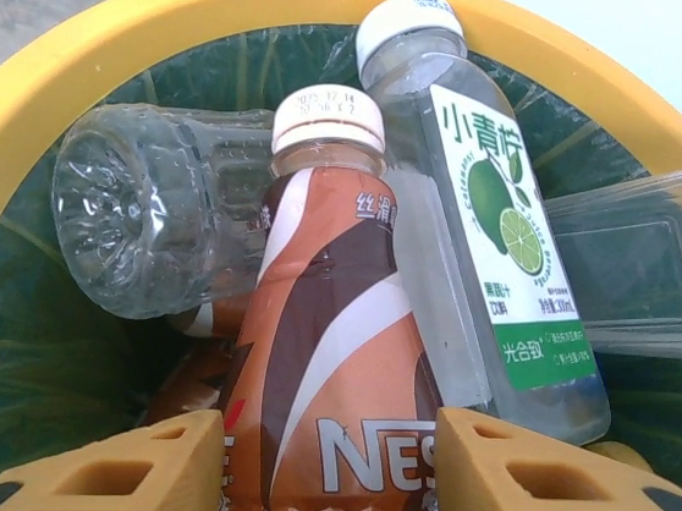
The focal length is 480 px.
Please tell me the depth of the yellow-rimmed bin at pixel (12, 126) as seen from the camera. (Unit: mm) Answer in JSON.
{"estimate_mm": 122}
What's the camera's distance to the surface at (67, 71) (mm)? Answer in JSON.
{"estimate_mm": 132}
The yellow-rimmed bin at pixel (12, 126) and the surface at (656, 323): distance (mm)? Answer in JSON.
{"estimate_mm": 190}
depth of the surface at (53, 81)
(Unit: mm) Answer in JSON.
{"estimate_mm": 129}
